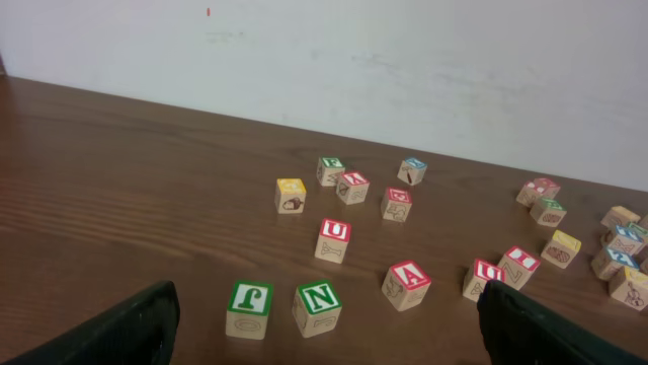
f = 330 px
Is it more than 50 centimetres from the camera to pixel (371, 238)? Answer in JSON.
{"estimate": false}
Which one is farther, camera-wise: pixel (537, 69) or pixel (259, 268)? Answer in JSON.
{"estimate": "pixel (537, 69)"}
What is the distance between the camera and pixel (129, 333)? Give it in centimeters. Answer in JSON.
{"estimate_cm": 7.4}
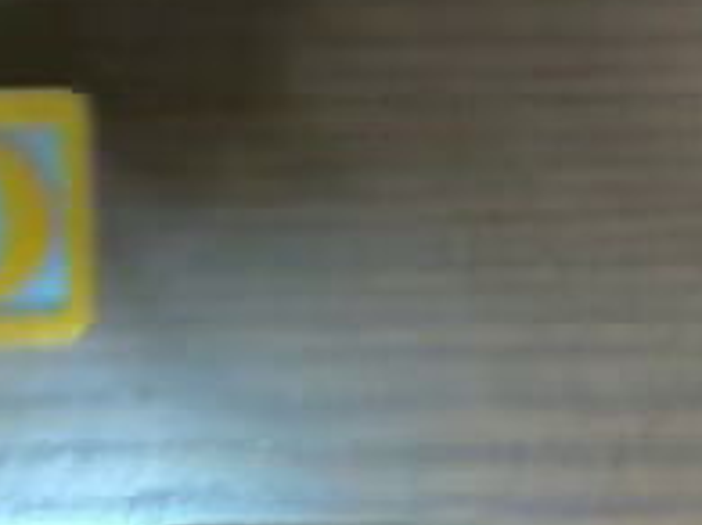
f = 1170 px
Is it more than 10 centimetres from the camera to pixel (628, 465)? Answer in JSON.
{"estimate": true}
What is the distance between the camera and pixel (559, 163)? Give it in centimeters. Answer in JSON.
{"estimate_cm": 17.9}
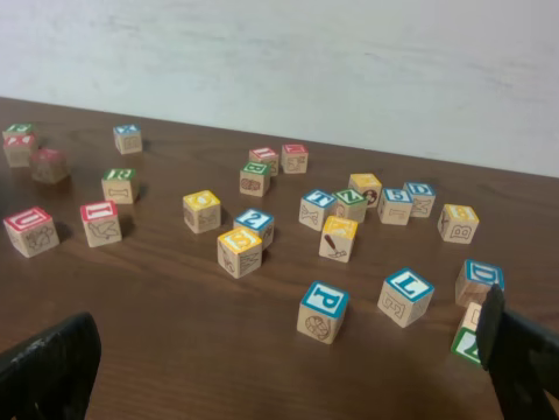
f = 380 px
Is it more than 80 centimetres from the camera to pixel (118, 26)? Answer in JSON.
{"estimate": false}
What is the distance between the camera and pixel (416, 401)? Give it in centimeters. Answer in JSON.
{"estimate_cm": 25.7}
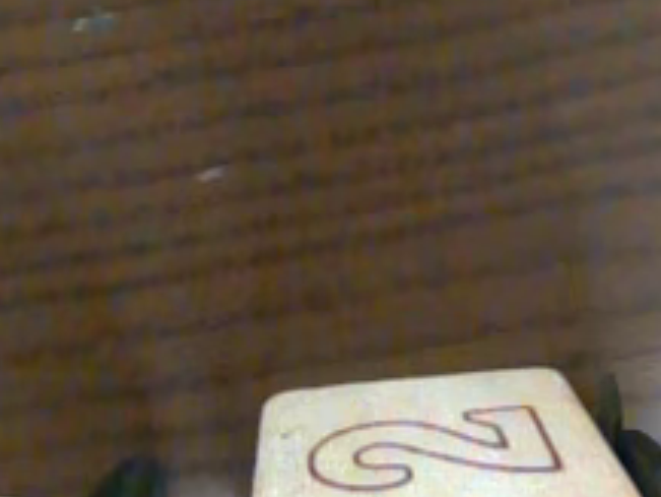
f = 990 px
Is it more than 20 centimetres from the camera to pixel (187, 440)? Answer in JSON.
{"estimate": false}
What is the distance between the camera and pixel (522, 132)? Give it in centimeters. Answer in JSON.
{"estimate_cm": 9.3}
